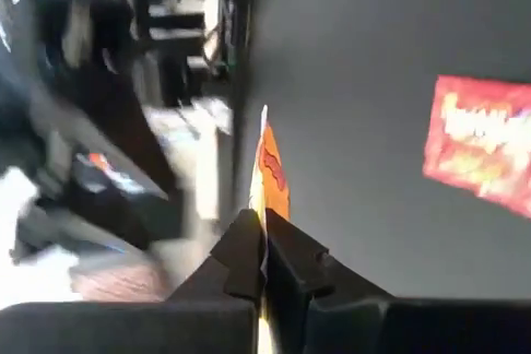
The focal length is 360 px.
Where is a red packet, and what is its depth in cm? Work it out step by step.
Location: (499, 120)
Edge pixels: (483, 197), (509, 83)
Size in pixels = sqrt((509 - 483)^2 + (197 - 83)^2) = 117 px
Real size: about 7.6 cm
Distance = focal length * real size / size in pixels = 360 * 7.6 / 117 = 23.4 cm
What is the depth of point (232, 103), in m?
0.58
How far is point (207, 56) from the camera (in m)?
0.56
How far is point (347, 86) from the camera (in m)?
0.35
